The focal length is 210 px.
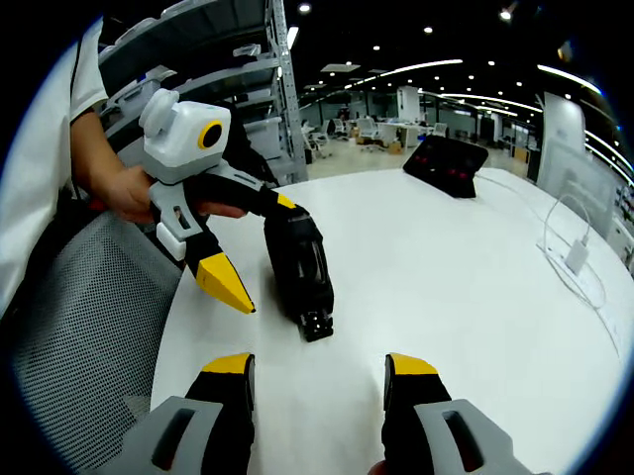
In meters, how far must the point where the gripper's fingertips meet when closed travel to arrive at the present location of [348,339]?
0.045

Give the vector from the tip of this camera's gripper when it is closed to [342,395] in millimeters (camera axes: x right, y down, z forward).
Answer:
(12, 43, 1)

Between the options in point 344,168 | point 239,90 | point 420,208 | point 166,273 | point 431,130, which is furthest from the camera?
point 431,130

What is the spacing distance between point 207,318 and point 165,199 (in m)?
0.130

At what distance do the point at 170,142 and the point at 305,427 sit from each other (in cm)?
23.1

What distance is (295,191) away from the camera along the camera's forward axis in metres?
0.470

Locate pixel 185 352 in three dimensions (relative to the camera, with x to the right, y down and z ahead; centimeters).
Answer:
(-13.4, 10.1, 15.9)

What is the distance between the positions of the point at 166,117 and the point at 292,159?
106.3cm

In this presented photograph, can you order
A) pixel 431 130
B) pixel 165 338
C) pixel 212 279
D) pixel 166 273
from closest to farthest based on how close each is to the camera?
pixel 212 279, pixel 165 338, pixel 166 273, pixel 431 130

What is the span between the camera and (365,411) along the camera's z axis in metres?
0.114

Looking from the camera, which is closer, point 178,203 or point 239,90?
point 178,203

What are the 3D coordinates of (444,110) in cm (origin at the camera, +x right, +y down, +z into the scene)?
(320.5, -365.0, 379.8)

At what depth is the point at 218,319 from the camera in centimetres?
19.3

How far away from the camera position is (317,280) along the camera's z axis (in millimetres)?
169

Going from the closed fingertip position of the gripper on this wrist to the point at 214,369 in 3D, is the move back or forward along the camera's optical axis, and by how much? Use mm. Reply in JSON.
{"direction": "back", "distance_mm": 45}

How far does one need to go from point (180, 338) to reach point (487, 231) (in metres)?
0.437

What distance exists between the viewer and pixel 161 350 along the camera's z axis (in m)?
0.159

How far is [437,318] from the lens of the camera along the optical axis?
0.539 ft

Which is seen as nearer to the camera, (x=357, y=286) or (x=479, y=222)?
(x=357, y=286)

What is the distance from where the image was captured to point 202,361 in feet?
0.502

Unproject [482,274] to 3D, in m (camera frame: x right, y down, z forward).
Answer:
(0.191, 0.027, 0.191)

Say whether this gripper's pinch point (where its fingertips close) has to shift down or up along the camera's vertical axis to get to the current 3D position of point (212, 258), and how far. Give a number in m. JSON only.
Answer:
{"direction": "up", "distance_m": 0.057}

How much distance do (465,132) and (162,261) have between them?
6.070 meters

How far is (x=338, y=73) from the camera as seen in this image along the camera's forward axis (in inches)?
161.00

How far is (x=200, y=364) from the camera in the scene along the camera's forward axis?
0.150 metres

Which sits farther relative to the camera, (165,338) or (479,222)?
(479,222)

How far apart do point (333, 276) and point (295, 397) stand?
13.1cm
